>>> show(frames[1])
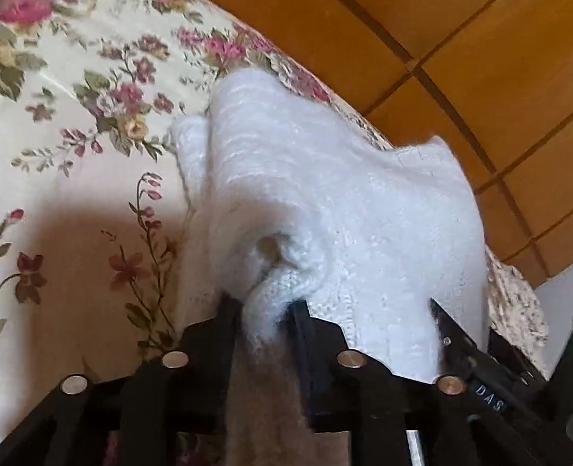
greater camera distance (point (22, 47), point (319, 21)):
point (319, 21)
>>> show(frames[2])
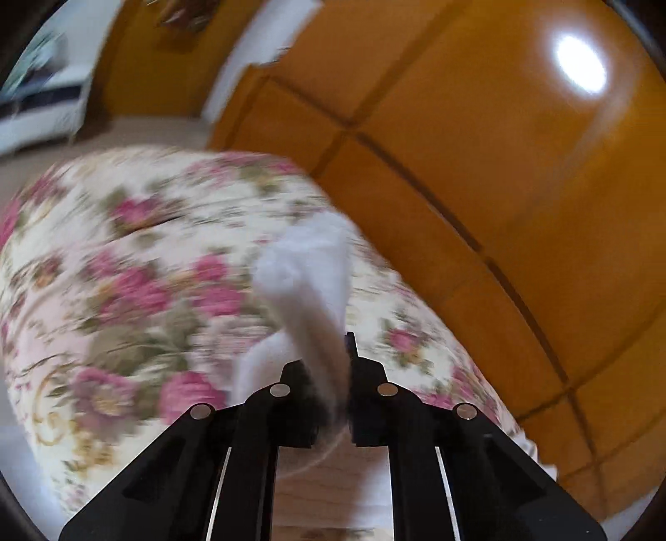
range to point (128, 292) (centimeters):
17.3
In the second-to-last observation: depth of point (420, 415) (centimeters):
6.7
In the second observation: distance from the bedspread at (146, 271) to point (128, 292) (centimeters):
3.0
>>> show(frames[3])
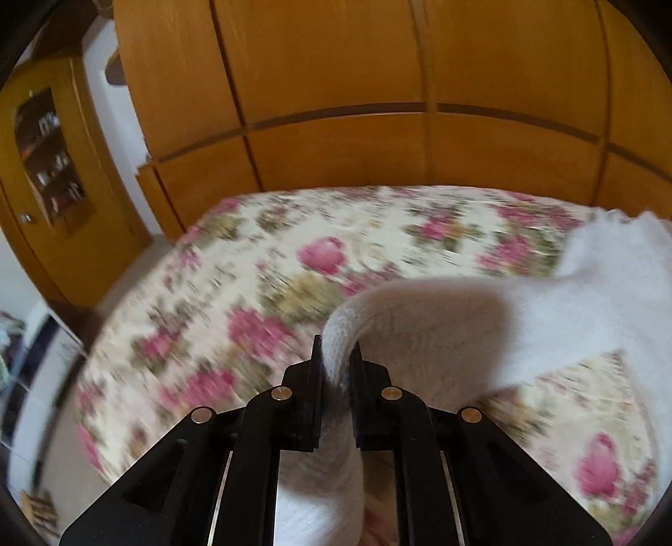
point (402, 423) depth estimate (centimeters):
6.3
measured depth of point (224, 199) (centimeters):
45.7
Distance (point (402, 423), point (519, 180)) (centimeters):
54.2
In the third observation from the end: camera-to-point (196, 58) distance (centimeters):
27.2
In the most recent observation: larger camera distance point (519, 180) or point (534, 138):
point (519, 180)
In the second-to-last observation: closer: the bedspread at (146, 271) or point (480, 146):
bedspread at (146, 271)
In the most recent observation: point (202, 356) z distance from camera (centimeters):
22.8
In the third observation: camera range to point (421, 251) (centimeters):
28.4
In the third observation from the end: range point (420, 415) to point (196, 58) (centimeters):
31.6
